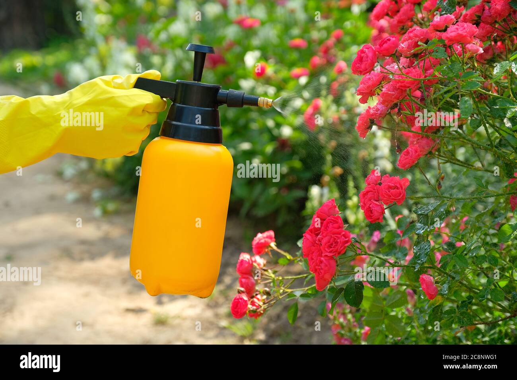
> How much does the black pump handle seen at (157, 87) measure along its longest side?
Approx. 5.1 centimetres
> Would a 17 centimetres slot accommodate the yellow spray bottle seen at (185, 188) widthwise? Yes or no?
Yes
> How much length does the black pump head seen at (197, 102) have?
Approx. 16.0 centimetres
